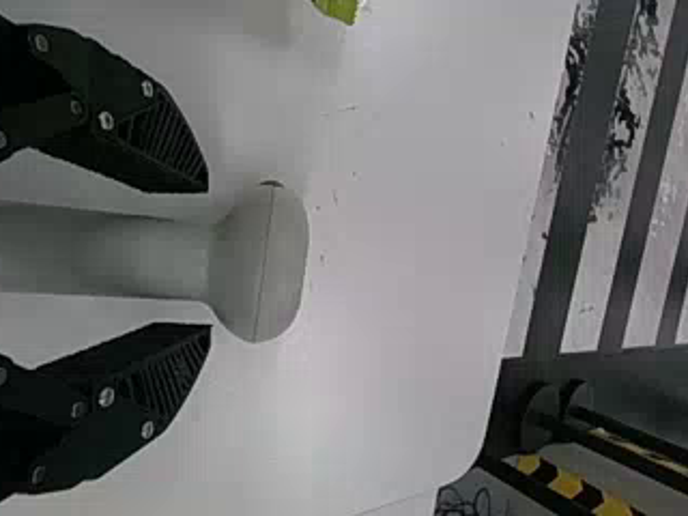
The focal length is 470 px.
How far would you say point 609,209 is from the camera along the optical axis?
84.54 inches

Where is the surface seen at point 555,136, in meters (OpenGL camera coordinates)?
(0.818, 0.470, -1.765)

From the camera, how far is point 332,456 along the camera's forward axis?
0.310m

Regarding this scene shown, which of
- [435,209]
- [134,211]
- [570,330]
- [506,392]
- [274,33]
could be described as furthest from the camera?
[570,330]

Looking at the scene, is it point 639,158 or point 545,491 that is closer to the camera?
point 545,491

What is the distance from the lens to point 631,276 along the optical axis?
2.440 meters

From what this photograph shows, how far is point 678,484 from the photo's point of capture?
5.150 feet

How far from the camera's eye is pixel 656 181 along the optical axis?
243.3 centimetres

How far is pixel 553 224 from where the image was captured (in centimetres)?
186.5

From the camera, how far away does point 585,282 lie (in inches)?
84.04

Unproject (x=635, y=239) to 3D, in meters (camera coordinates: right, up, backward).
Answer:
(1.540, 0.097, -2.397)

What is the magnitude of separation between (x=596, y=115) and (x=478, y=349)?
1938 millimetres

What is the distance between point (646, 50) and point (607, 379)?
1.680m

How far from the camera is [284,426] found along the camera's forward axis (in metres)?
0.282

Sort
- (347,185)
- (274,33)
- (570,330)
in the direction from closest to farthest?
1. (274,33)
2. (347,185)
3. (570,330)

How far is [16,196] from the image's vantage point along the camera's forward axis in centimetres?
18.4

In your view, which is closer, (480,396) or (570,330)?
(480,396)

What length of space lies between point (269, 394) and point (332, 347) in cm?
4.8

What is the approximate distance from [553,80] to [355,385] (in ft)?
0.982

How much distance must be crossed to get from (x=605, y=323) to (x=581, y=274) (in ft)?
1.482

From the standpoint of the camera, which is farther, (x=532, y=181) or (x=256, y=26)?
(x=532, y=181)

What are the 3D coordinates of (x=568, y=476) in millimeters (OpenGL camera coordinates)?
(934, -909, -1896)

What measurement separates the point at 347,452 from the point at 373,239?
0.147 metres
